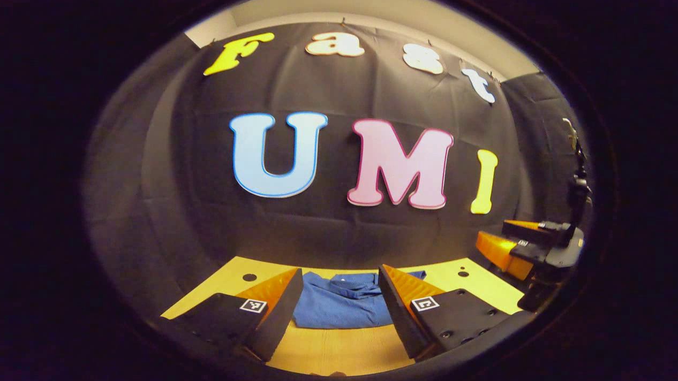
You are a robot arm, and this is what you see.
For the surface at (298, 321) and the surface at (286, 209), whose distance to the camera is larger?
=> surface at (286, 209)
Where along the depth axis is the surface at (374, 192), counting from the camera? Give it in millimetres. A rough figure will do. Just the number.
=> 515
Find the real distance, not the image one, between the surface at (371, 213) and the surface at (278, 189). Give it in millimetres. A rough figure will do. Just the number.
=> 306
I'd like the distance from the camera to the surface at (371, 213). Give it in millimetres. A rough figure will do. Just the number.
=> 537
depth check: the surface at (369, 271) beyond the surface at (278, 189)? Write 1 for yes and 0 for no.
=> 1
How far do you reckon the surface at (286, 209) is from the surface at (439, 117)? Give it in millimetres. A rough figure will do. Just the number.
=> 633
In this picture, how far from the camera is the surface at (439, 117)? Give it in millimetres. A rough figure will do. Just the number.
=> 466
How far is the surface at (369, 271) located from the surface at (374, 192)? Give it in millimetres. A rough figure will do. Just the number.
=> 355
